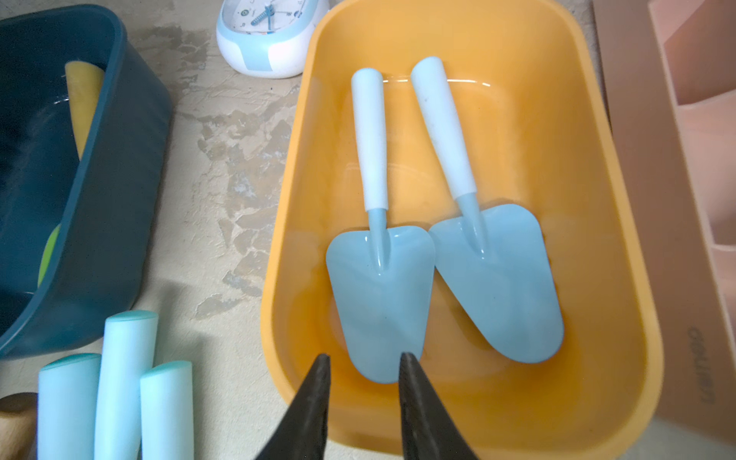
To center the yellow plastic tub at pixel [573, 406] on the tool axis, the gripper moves 0.091 m to the right and 0.028 m down.
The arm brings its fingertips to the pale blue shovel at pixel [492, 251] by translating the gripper 0.081 m to the right, 0.001 m up and 0.081 m forward.
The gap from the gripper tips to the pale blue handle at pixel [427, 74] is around 0.195 m.
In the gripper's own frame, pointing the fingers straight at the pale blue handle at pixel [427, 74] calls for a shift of 0.047 m to the right and 0.098 m up.
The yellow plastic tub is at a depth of 0.113 m.
